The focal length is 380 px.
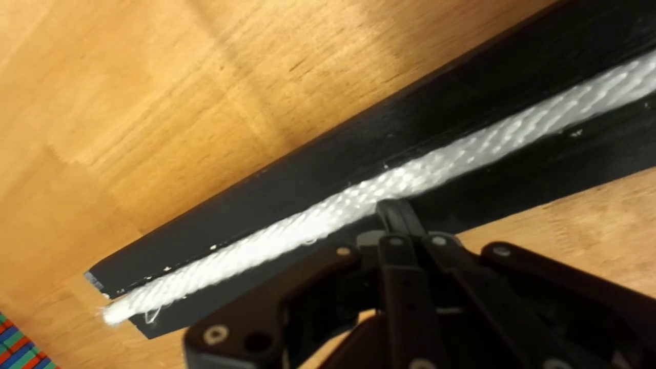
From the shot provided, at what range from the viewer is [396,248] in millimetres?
123

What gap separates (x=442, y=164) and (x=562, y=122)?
45mm

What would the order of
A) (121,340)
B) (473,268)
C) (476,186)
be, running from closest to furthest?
(473,268), (476,186), (121,340)

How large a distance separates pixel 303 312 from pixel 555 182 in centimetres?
11.1

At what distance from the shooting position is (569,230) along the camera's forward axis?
21.2cm

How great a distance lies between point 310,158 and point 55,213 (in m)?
0.287

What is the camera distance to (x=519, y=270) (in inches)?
4.38

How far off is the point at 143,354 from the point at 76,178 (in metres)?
0.209

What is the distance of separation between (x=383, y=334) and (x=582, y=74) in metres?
0.112

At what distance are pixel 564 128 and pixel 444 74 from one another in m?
0.048

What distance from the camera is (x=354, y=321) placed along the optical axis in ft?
0.405

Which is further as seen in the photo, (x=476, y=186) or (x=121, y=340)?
(x=121, y=340)

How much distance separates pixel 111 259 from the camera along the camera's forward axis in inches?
9.88

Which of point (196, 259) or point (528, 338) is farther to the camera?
point (196, 259)

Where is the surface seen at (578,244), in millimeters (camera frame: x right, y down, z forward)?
(142, 33, 214)

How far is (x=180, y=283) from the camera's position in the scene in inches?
9.04

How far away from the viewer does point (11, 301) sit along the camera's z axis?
0.429 meters

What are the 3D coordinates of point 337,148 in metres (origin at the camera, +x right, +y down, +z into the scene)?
(0.004, -0.017, 0.168)

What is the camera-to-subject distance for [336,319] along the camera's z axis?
0.122m

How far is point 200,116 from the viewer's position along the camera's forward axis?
0.808 feet

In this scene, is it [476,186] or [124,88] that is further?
[124,88]

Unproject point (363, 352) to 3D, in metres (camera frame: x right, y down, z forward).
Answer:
(0.007, 0.036, 0.082)

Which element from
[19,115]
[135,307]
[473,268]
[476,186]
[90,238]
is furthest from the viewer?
[90,238]
